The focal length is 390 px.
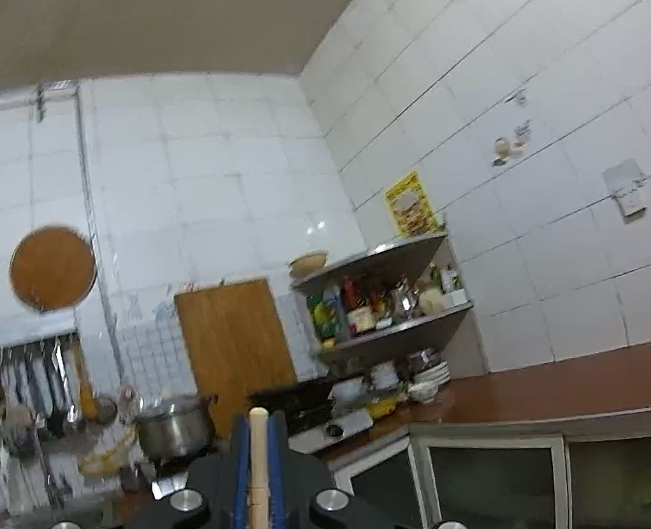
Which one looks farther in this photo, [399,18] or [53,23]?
[399,18]

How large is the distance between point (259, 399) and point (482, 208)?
1.139 meters

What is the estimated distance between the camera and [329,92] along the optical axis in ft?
7.109

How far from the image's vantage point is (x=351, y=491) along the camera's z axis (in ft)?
3.306

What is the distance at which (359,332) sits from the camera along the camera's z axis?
5.340ft

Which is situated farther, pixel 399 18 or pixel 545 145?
pixel 399 18

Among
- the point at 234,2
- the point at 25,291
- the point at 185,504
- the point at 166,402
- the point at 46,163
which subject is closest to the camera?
the point at 185,504

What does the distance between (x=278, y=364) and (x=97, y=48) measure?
69.15 inches

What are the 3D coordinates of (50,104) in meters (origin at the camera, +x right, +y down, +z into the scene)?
(-1.302, -0.867, 1.489)

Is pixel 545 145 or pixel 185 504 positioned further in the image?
pixel 545 145

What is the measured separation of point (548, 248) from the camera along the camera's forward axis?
1294mm

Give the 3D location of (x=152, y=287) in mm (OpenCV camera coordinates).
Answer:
(-694, 82, 1473)

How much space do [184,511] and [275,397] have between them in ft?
4.030

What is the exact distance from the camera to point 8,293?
1.146m

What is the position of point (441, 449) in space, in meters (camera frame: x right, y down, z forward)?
(0.378, 0.547, 1.078)

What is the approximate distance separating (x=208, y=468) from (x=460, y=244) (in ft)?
5.494

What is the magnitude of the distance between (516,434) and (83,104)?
7.220 ft

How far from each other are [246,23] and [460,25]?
3.511 feet

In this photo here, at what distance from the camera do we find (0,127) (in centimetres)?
132.0

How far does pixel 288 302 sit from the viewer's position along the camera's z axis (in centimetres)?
177.2

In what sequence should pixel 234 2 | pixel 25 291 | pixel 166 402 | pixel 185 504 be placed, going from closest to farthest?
pixel 185 504, pixel 166 402, pixel 25 291, pixel 234 2

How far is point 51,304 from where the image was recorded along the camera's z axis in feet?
3.990

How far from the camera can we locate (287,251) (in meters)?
1.868
